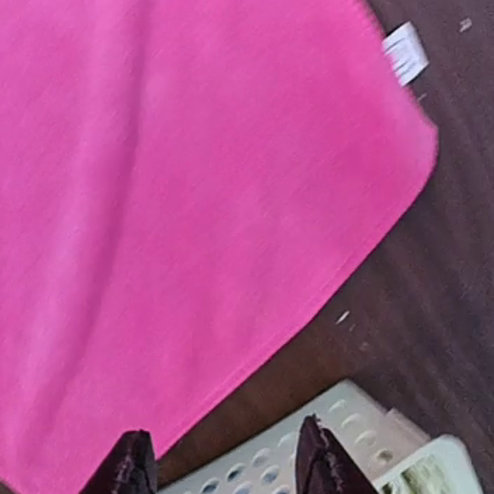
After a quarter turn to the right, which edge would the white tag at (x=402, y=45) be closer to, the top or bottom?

bottom

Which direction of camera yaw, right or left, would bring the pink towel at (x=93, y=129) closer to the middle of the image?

left

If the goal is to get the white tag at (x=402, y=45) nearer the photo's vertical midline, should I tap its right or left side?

right

